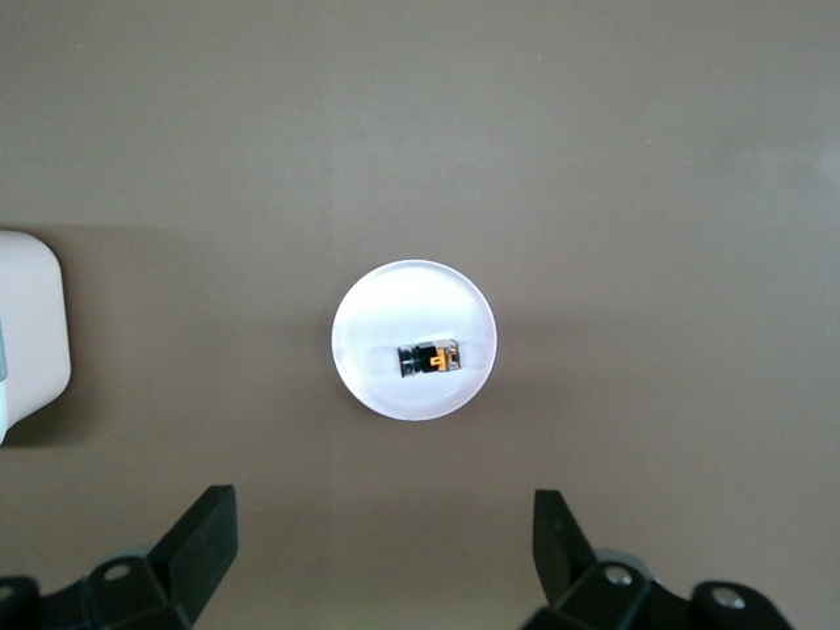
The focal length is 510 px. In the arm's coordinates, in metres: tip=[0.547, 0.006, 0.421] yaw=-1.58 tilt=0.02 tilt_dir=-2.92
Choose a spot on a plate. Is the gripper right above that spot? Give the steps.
Plate: pixel (393, 305)
Where the gripper would land: (408, 318)
Offset right in the picture ≈ -0.017 m
Offset up in the picture ≈ 0.015 m
Picture right, in the arm's axes = (cos(yaw), sin(yaw)) = (cos(-1.58), sin(-1.58)) = (-0.009, -1.000)
Picture up, in the arm's axes = (-sin(yaw), cos(yaw)) = (1.000, -0.009)
Move = offset right × picture right + offset up × picture up = -0.017 × (-0.009, -1.000) + 0.015 × (1.000, -0.009) = (0.015, 0.017) m
Goal = tip + move = (0.547, 0.006) + (0.015, 0.017) = (0.562, 0.023) m
Distance to move = √(0.015² + 0.017²) = 0.023 m
Lined up (within 0.02 m)? 0.023 ≥ 0.02, so no
